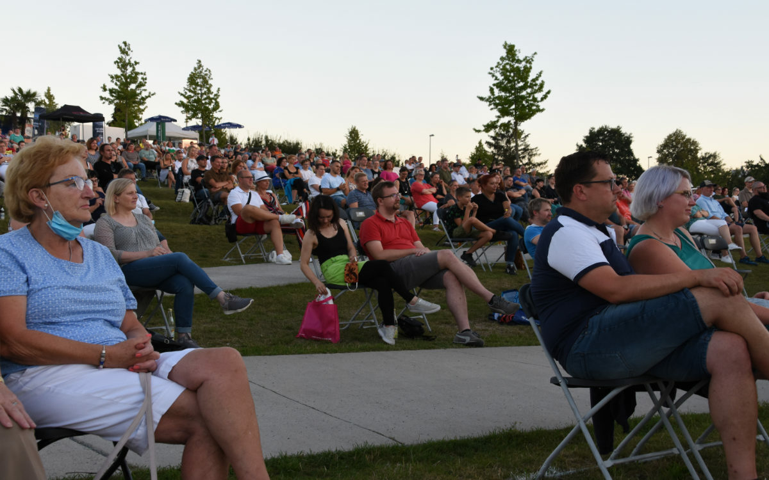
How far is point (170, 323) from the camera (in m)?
5.961
